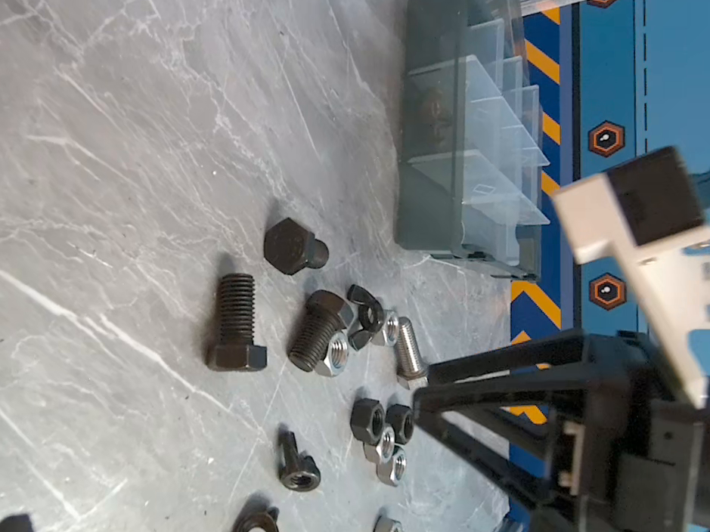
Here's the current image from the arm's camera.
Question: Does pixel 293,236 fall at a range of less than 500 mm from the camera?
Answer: Yes.

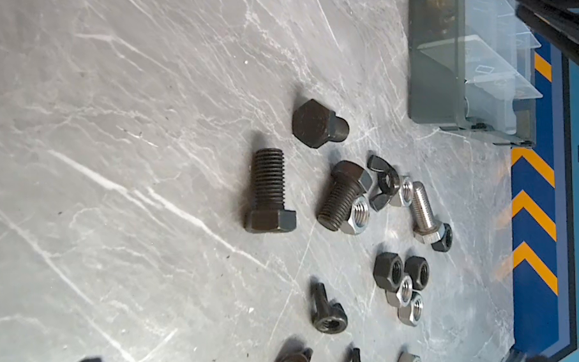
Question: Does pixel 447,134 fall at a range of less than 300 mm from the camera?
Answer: No.

